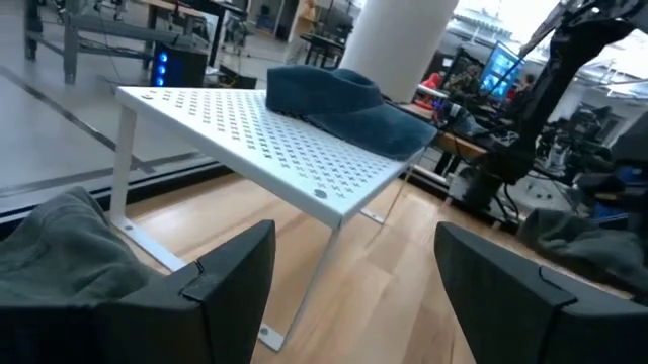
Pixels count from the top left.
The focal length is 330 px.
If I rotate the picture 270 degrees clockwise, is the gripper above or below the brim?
Below
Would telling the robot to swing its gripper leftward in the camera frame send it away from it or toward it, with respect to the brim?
Away from it
